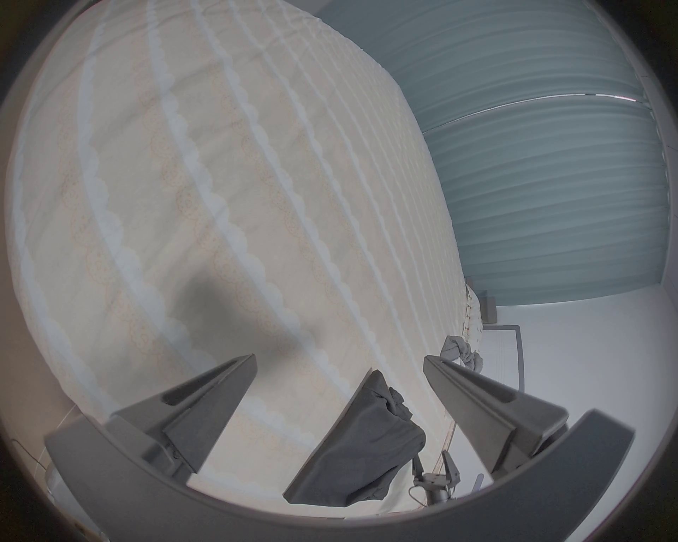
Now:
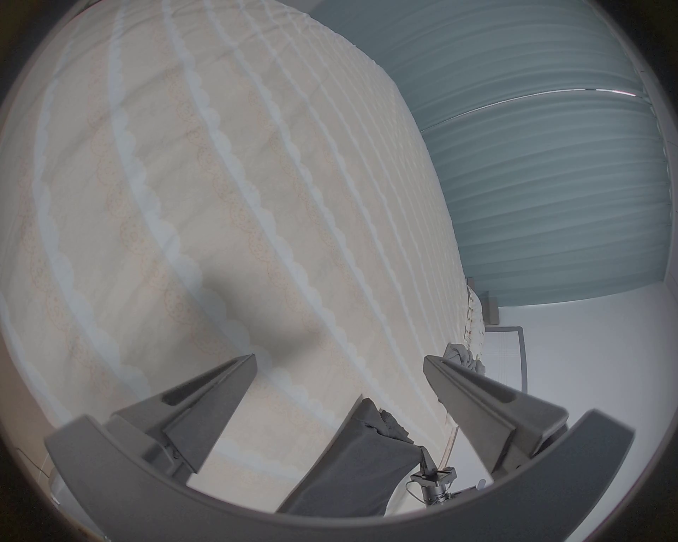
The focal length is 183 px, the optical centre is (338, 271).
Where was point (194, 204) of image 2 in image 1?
[240, 183]
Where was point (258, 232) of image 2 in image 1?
[291, 212]
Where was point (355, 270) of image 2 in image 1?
[367, 253]
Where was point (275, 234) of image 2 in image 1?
[304, 215]
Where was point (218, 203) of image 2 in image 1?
[260, 185]
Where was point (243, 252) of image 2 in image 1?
[280, 227]
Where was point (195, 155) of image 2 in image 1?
[240, 143]
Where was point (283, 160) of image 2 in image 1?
[309, 154]
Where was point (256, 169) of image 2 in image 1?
[289, 160]
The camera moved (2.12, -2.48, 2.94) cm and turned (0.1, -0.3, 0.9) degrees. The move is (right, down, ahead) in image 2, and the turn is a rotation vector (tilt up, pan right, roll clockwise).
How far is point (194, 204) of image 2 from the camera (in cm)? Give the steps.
In image 1: (240, 183)
Lens distortion: too large to triangulate
Estimated depth ≈ 10.8 cm
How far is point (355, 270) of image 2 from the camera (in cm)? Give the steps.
In image 1: (367, 253)
Lens distortion: small
With the camera's turn undone = (367, 253) rotated by (-0.1, 0.3, -0.9) degrees = (368, 253)
Shift in y = 253 - 270 = -17 px
Pixels from centre = 253 - 271 = -18 px
Depth = (focal length × move down - pixels from centre × move ahead) / shift = (183 × (-2.48) - (-18) × 2.94) / (-17) = (-453.84 - (-52.92)) / (-17) = -400.92 / (-17) = 23.6 cm
